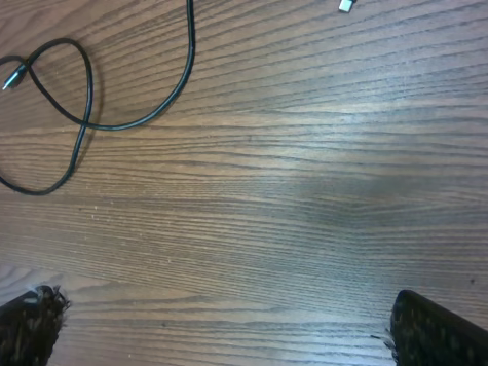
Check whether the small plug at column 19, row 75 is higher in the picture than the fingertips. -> Yes.
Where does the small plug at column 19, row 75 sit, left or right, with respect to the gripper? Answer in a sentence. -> For the small plug at column 19, row 75, it's left.
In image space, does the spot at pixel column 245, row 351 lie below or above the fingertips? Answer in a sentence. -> In the image, the spot at pixel column 245, row 351 is below the fingertips.
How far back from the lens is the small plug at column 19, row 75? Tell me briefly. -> Estimated at 14.0 inches.
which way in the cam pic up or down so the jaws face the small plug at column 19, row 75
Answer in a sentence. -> It has to go up to point at the small plug at column 19, row 75.
